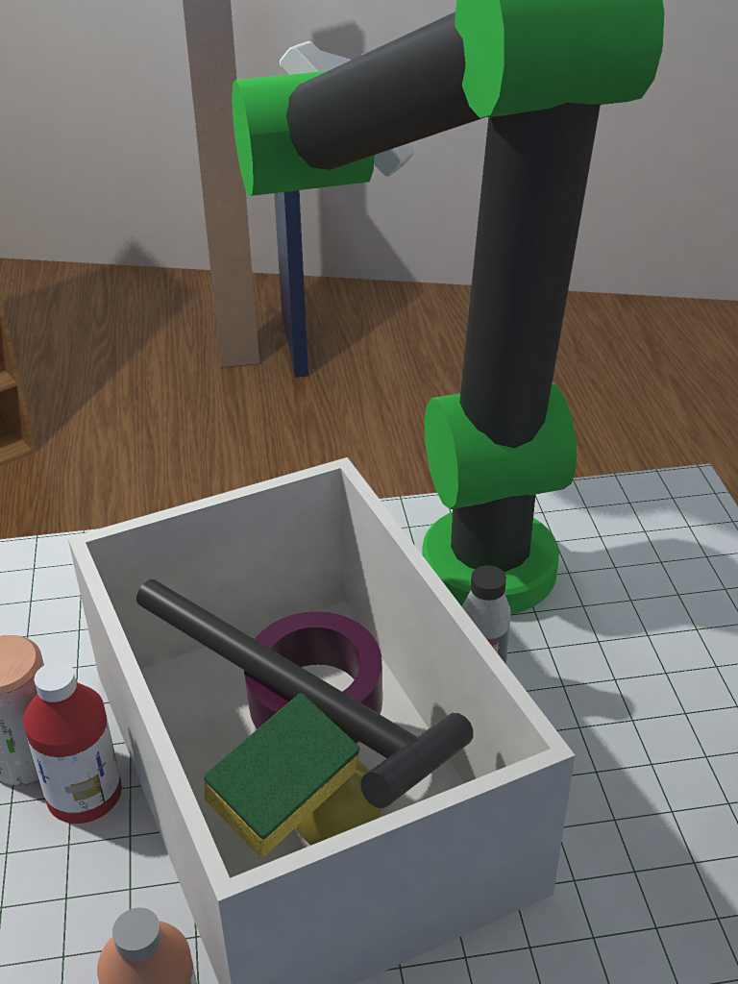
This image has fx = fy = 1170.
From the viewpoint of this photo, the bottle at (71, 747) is 91.0cm away.
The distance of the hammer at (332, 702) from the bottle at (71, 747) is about 21.0cm.
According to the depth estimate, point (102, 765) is 94.4cm from the camera.
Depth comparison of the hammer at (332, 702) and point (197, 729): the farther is point (197, 729).
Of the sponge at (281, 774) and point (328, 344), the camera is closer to the sponge at (281, 774).
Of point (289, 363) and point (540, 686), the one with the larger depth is point (289, 363).
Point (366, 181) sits 111.0cm from the camera.
